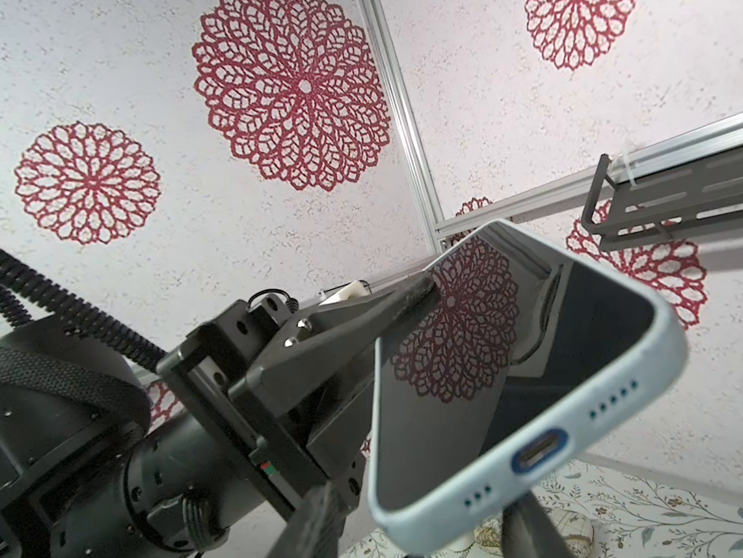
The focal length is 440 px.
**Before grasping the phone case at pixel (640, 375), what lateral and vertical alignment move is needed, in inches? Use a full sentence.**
You point straight at the phone case at pixel (640, 375) after moving 1.6 inches right and 1.3 inches up.

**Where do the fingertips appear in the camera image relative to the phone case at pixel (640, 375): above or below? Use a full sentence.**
In the camera image, the fingertips are below the phone case at pixel (640, 375).

